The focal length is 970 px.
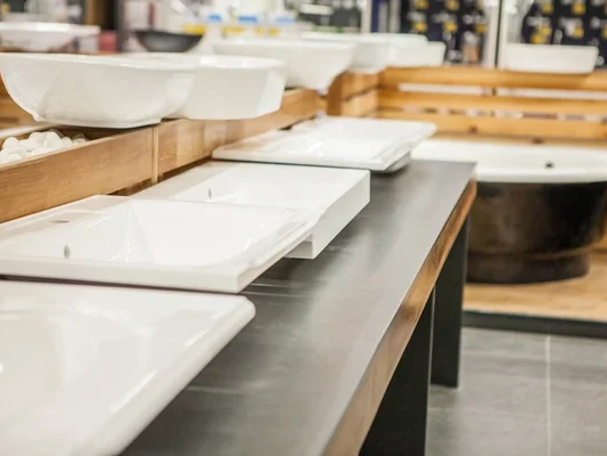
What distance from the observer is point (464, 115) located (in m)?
5.44

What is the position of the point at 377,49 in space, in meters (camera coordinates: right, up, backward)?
(0.32, 0.77, -4.16)

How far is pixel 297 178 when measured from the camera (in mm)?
2274

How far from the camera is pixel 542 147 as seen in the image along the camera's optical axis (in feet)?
17.2

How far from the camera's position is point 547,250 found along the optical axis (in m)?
4.43

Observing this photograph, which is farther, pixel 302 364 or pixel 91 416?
pixel 302 364

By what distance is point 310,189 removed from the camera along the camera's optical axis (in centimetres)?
213

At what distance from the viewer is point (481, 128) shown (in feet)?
17.8

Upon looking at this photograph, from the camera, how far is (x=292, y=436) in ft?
3.25

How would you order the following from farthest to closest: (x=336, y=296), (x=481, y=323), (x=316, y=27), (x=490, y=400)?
(x=316, y=27) → (x=481, y=323) → (x=490, y=400) → (x=336, y=296)

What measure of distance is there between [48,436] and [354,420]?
0.42m

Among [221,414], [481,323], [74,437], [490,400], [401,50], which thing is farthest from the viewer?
[401,50]

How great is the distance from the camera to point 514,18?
7.53m

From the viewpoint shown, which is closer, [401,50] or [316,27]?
[401,50]

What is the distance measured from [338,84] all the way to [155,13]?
2.51 metres

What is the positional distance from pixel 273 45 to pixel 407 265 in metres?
1.40

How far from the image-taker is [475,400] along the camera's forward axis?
3245 millimetres

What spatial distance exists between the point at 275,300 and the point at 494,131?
161 inches

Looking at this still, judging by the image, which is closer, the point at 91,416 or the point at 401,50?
the point at 91,416

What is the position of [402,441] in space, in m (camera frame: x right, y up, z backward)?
(0.27, -0.57, -2.60)

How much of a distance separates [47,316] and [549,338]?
10.1ft

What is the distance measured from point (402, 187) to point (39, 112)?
113 centimetres

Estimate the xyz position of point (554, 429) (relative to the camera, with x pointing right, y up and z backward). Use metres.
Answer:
(0.78, -0.63, -3.01)
